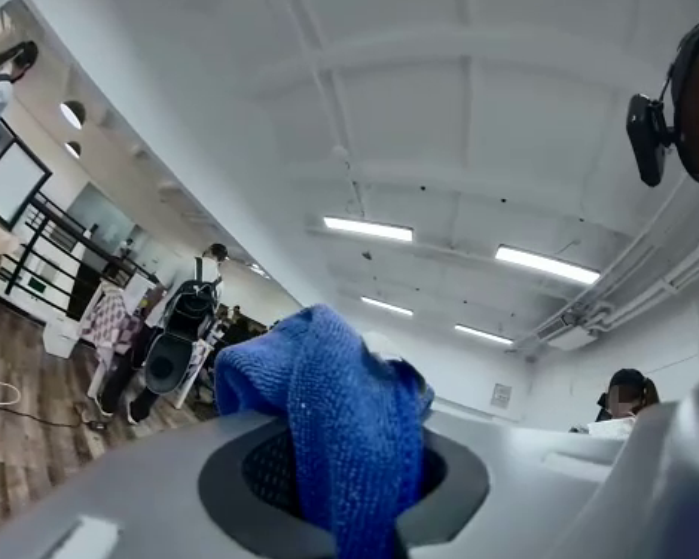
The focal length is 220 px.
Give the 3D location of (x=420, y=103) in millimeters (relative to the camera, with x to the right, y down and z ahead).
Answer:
(777, -1902, 2032)

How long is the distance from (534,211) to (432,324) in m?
4.108

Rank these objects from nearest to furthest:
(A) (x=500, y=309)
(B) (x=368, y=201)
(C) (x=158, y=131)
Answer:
1. (C) (x=158, y=131)
2. (B) (x=368, y=201)
3. (A) (x=500, y=309)

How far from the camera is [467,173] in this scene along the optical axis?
2.450 m

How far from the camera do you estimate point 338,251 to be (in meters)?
4.920

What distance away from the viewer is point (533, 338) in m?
3.814

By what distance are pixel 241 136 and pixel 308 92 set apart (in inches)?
43.70

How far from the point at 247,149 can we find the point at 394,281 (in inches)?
151.50

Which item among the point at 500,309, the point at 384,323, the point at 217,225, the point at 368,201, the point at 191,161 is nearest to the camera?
the point at 191,161

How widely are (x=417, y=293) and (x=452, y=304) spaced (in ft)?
2.738

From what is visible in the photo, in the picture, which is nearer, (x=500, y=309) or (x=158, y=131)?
(x=158, y=131)

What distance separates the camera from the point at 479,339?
5.069m

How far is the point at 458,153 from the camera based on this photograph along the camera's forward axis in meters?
2.313

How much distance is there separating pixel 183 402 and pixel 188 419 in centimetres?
37.5

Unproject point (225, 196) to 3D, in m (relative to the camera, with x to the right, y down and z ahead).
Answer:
(-1.705, -1.159, 2.761)

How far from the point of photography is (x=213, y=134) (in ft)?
7.566

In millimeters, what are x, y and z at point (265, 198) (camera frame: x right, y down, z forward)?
(-1358, -1334, 3411)

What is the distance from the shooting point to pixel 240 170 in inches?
112.02

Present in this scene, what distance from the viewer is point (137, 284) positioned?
1370 mm

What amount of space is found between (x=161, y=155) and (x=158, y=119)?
1.347 ft

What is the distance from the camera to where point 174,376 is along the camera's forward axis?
3.986ft

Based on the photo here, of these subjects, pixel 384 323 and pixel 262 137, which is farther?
pixel 384 323

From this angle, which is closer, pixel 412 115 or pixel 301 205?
pixel 412 115
